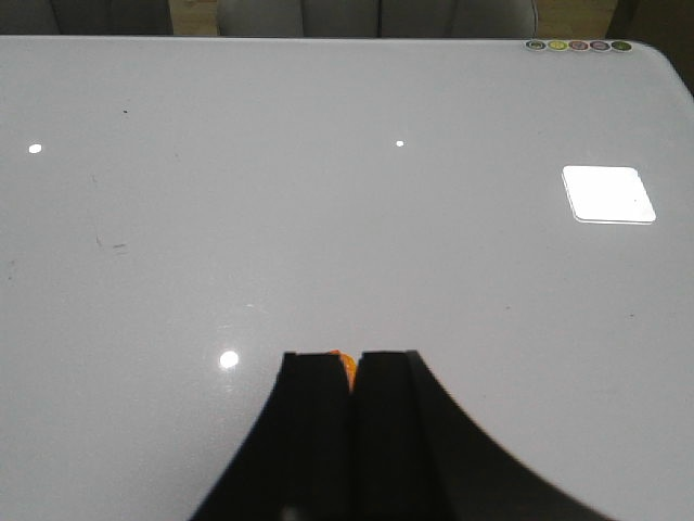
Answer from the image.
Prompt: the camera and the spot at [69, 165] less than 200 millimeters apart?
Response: No

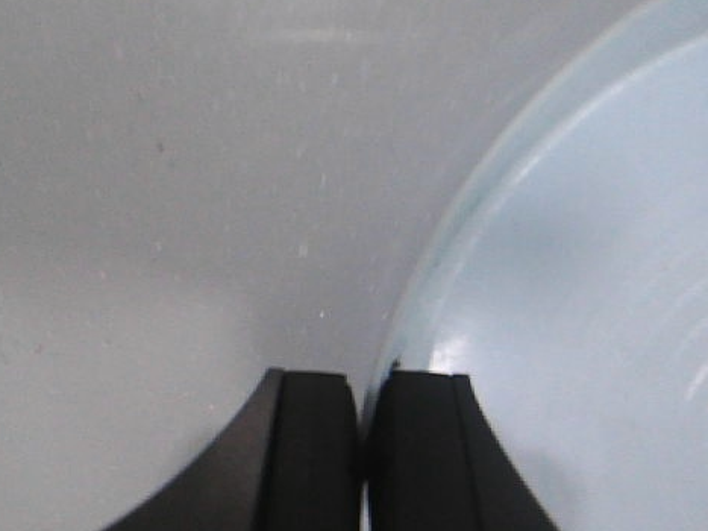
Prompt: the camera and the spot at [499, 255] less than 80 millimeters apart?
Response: No

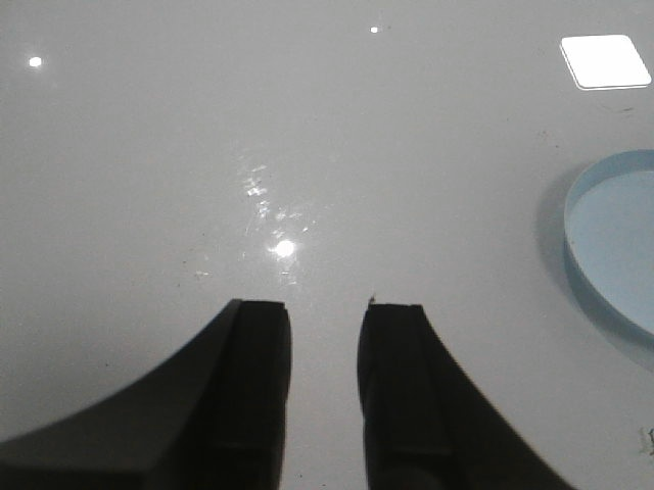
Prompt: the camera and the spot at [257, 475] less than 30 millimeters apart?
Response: No

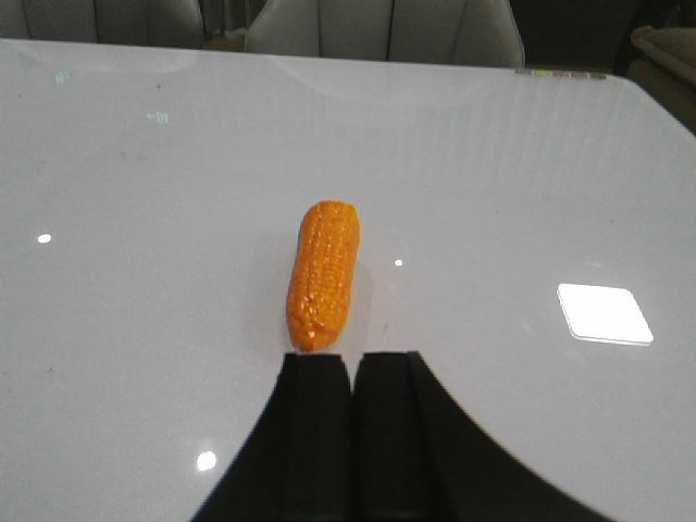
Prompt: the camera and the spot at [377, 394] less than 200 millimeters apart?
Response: Yes

